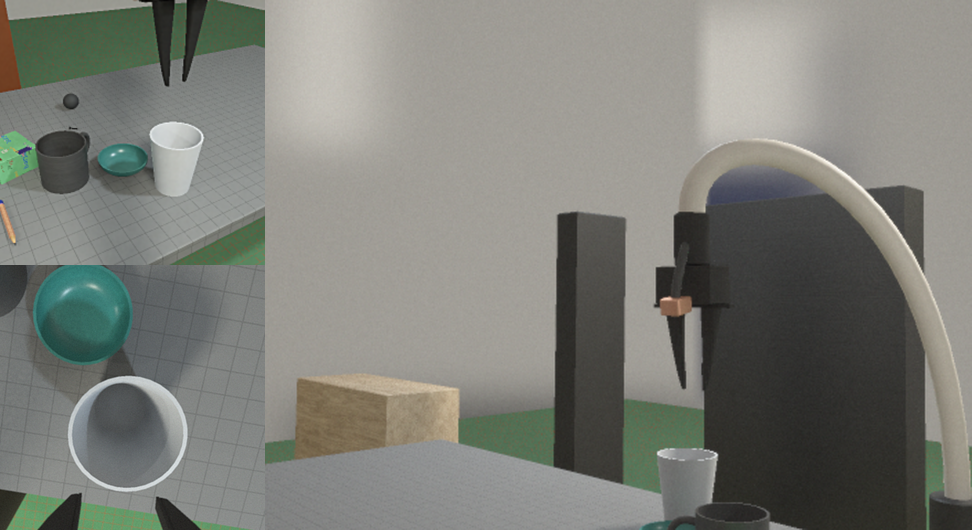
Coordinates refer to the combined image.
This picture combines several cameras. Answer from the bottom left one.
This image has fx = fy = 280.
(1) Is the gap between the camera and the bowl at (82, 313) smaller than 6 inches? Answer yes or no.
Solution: no
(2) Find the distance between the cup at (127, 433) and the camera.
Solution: 12.6 inches
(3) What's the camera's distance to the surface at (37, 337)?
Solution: 12.0 inches
